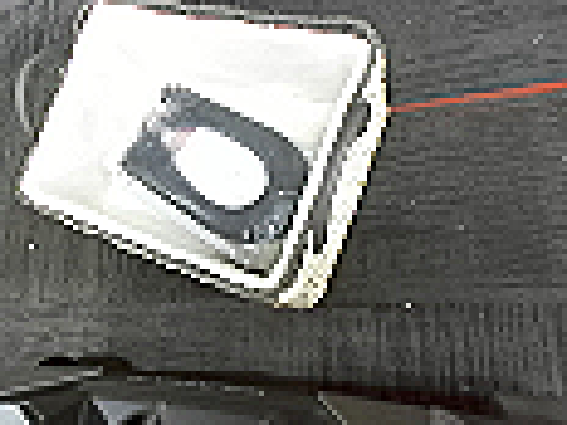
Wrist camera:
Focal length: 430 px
* **lens-to-point at (339, 65) distance:** 469 mm.
* **the point at (207, 212) → the point at (90, 388) length:** 236 mm.
* **greater camera distance (the point at (281, 173), the point at (90, 388)):** The point at (281, 173).
* **the point at (241, 422) depth:** 329 mm.
* **the point at (207, 212) depth value:** 523 mm.
